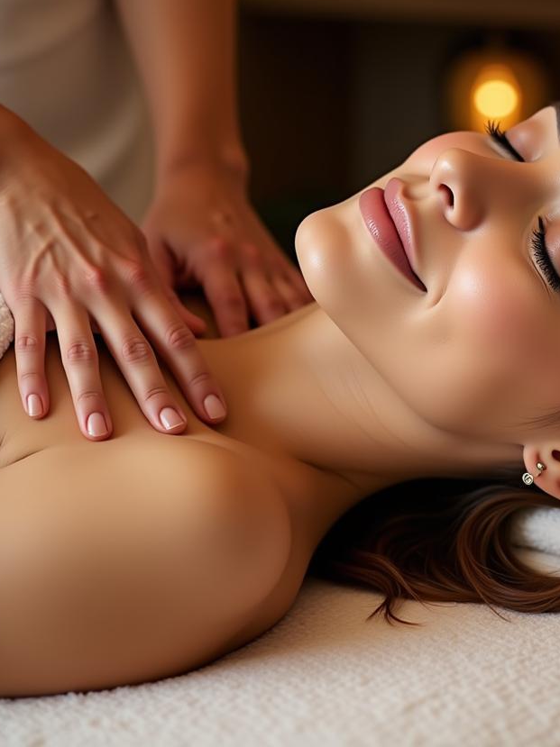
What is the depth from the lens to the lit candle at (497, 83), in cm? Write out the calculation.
Edges: (445, 88), (549, 88)
Physical size parallel to the image plane ≈ 24.9 cm
Apparent size = 549 − 445 = 104 px
Focal length ≈ 1320 px
Distance from the camera = focal length × physical size / apparent size = 1320 × 24.9 / 104 = 316.0 cm
